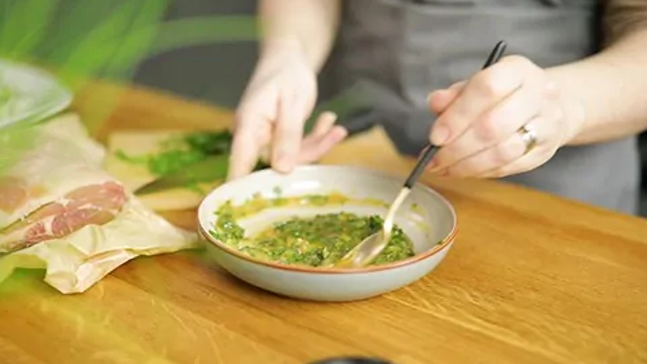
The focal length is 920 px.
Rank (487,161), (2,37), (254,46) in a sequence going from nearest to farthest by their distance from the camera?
(2,37) < (487,161) < (254,46)

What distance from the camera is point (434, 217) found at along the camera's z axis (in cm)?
97

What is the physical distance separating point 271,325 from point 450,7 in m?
0.68

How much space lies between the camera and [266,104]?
1111 mm

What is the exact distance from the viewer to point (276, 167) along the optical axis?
105 centimetres

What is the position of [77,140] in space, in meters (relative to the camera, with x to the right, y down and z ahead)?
(-0.31, -0.05, 1.15)

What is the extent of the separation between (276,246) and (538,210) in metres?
0.31

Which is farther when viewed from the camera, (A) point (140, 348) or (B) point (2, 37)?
(A) point (140, 348)

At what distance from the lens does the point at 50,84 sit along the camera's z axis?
1.33 metres

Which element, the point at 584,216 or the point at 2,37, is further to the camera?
the point at 584,216

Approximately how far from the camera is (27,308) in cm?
85

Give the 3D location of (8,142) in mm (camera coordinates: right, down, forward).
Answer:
(-211, -27, 610)

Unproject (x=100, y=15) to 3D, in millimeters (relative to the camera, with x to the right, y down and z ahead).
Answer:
(-153, -114, 624)

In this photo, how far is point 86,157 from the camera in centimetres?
106

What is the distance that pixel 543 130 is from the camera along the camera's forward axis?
95cm

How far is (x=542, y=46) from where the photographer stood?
132 centimetres

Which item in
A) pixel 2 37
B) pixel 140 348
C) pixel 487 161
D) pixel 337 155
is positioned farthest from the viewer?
pixel 337 155

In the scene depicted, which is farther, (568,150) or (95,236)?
(568,150)

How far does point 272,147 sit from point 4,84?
47cm

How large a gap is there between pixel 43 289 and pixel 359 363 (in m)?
0.36

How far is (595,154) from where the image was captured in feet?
4.33

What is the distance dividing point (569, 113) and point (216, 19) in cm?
159

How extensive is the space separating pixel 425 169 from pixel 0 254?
1.45 ft
